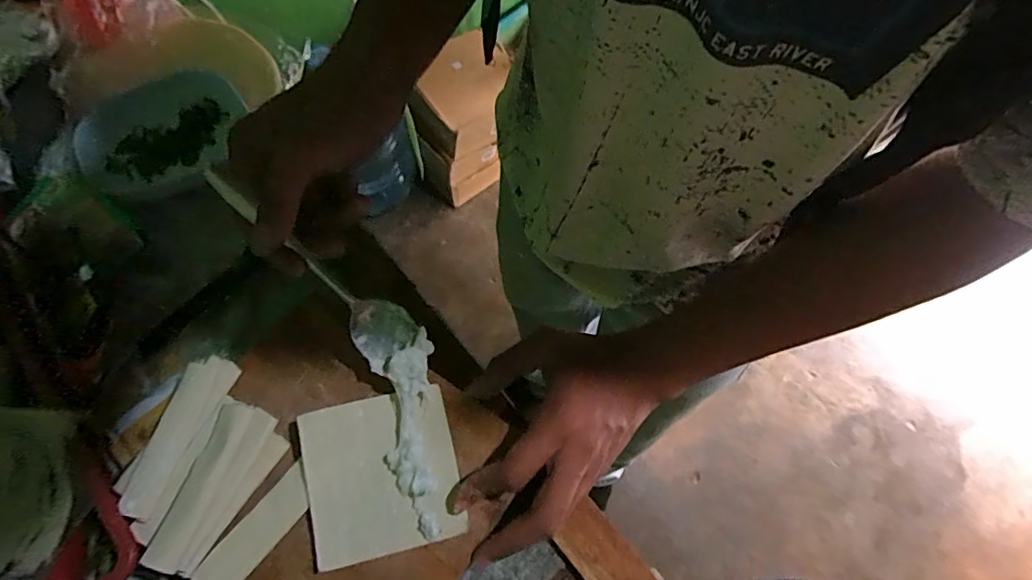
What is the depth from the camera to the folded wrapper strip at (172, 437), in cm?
36.2
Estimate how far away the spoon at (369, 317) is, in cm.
33.6
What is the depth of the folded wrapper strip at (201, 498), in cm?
33.9
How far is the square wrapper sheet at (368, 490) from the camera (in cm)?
35.3
